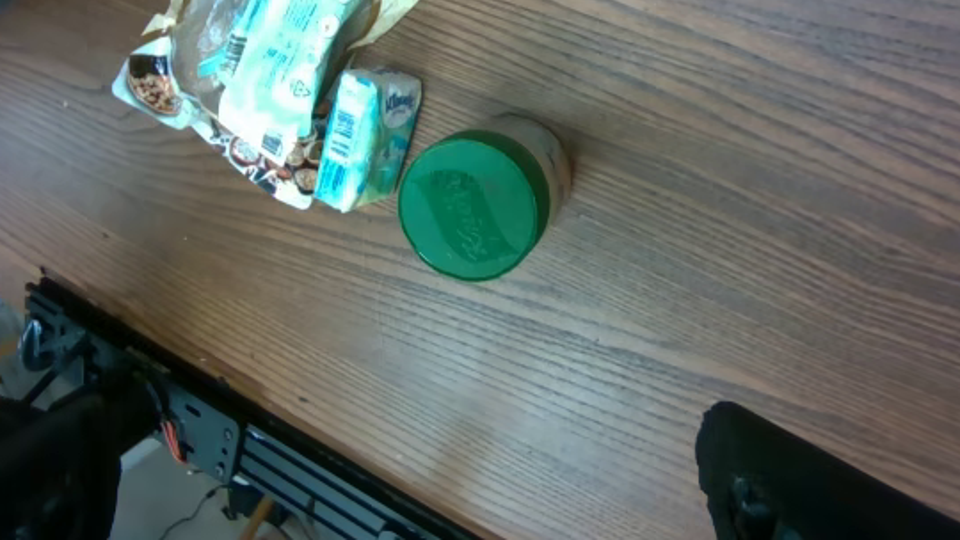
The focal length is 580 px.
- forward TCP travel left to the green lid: 6.3 in
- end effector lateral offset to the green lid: 0.8 in right
